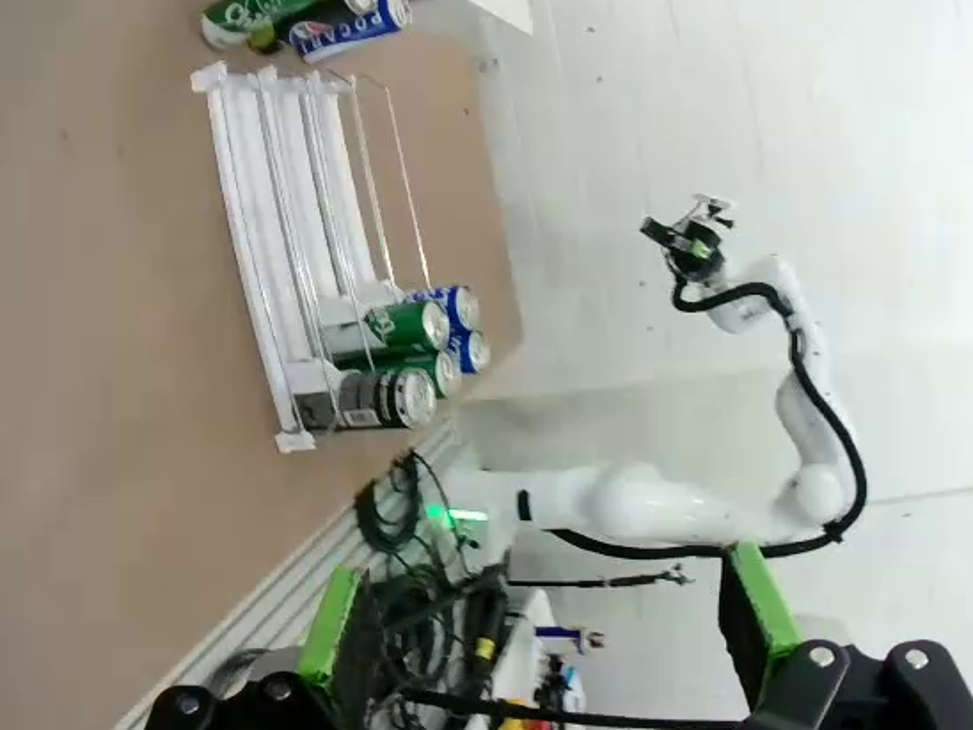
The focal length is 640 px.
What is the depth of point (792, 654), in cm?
9.6
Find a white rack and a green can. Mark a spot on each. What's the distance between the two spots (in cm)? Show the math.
White rack: pixel (309, 276), depth: about 64.3 cm
Green can: pixel (400, 329), depth: about 61.4 cm
Offset in the image plane: about 12.6 cm
Depth offset = 64.3 - 61.4 = 2.9 cm
Straight-line distance = sqrt(offset in the image plane^2 + depth offset^2) = sqrt(12.6^2 + 2.9^2) = 12.9 cm
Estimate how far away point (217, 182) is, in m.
0.522
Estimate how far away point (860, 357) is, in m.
2.066
